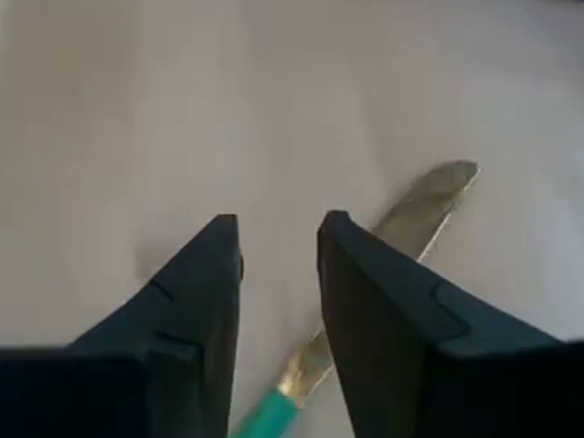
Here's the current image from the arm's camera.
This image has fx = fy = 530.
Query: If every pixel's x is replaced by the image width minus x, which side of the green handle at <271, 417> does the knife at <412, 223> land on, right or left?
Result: Left
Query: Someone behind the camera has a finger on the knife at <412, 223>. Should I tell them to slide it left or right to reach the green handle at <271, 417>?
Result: Left
